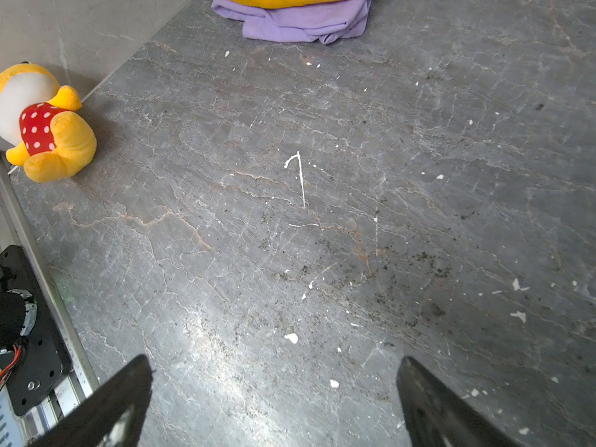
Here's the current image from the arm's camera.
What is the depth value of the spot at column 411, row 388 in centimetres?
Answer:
around 8.8 centimeters
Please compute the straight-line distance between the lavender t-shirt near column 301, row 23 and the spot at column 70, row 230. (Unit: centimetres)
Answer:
around 40.4 centimeters
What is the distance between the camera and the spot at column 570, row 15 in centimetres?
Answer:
around 30.2 centimeters
